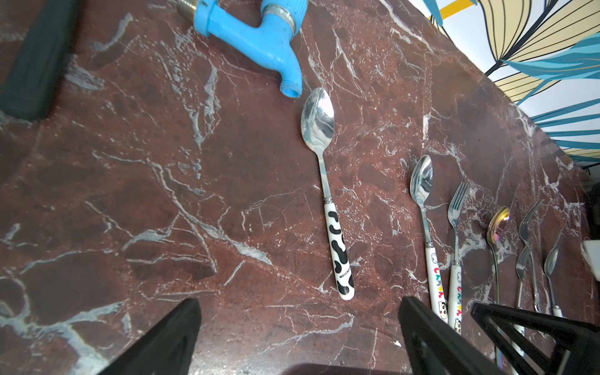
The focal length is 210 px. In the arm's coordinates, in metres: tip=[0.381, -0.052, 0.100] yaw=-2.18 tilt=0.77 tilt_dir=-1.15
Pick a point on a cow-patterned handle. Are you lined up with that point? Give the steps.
Cow-patterned handle: pixel (342, 272)
Spot straight below the gripper: (253, 270)
Error right in the image ~ 0.077 m
Error up in the image ~ -0.006 m
Image right, in the arm's axes = (cos(yaw), sin(yaw)) = (cos(-2.18), sin(-2.18)) = (-0.572, -0.820)
Image up, in the arm's axes = (-sin(yaw), cos(yaw)) = (0.820, -0.572)
Move = error right * image right + error up * image up = 0.077 * (-0.572, -0.820) + (-0.006) * (0.820, -0.572) = (-0.049, -0.060) m
Goal = tip + move = (0.381, -0.052) + (-0.049, -0.060) = (0.332, -0.112) m
Distance to move = sqrt((-0.049)**2 + (-0.060)**2) = 0.077 m
Lined up (within 0.02 m)? 0.077 >= 0.02, so no
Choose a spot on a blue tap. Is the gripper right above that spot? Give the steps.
Blue tap: pixel (263, 42)
Spot straight below the gripper: (253, 270)
Error right in the image ~ -0.003 m
Error up in the image ~ 0.174 m
Image right, in the arm's axes = (cos(yaw), sin(yaw)) = (cos(-2.18), sin(-2.18)) = (-0.572, -0.820)
Image up, in the arm's axes = (-sin(yaw), cos(yaw)) = (0.820, -0.572)
Move = error right * image right + error up * image up = -0.003 * (-0.572, -0.820) + 0.174 * (0.820, -0.572) = (0.144, -0.097) m
Goal = tip + move = (0.381, -0.052) + (0.144, -0.097) = (0.525, -0.149) m
Distance to move = sqrt(0.144**2 + (-0.097)**2) = 0.174 m
Lined up (within 0.02 m)? 0.174 >= 0.02, so no
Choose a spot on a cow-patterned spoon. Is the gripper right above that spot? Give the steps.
Cow-patterned spoon: pixel (317, 124)
Spot straight below the gripper: (253, 270)
Error right in the image ~ 0.050 m
Error up in the image ~ 0.118 m
Image right, in the arm's axes = (cos(yaw), sin(yaw)) = (cos(-2.18), sin(-2.18)) = (-0.572, -0.820)
Image up, in the arm's axes = (-sin(yaw), cos(yaw)) = (0.820, -0.572)
Move = error right * image right + error up * image up = 0.050 * (-0.572, -0.820) + 0.118 * (0.820, -0.572) = (0.068, -0.108) m
Goal = tip + move = (0.381, -0.052) + (0.068, -0.108) = (0.449, -0.160) m
Distance to move = sqrt(0.068**2 + (-0.108)**2) = 0.128 m
Lined up (within 0.02 m)? 0.128 >= 0.02, so no
